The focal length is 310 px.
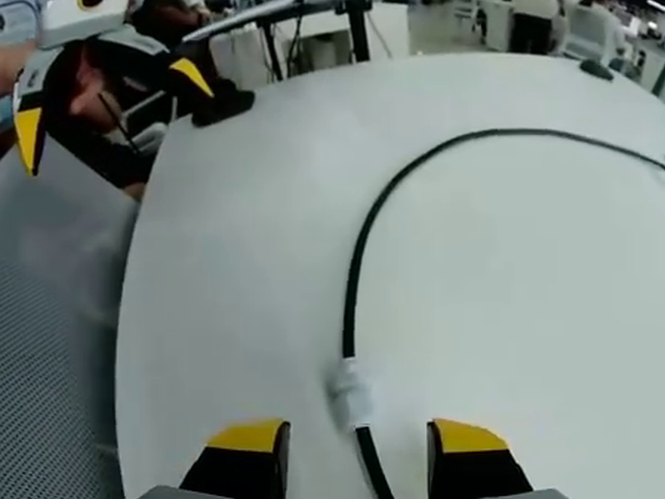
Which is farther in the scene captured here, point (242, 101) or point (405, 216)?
point (242, 101)

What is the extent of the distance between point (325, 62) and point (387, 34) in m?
0.649

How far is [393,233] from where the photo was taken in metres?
0.212

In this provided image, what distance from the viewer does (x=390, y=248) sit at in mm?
203

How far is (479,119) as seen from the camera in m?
0.312

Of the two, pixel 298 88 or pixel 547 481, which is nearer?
pixel 547 481

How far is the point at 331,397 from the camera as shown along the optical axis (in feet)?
0.475

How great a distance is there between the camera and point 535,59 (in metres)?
0.520

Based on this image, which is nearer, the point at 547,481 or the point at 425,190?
the point at 547,481

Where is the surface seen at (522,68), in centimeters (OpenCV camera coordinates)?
(36.7, -36.9, 46.2)

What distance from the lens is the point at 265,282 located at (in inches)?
7.87

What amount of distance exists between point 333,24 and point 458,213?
1.785 metres

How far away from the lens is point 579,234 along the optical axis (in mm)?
186

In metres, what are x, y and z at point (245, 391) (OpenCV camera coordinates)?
(-0.048, 0.076, 0.152)

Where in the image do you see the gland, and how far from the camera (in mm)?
[351, 393], 140 mm

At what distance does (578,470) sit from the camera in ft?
0.293

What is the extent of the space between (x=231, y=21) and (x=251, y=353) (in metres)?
0.504

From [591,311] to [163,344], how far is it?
279mm
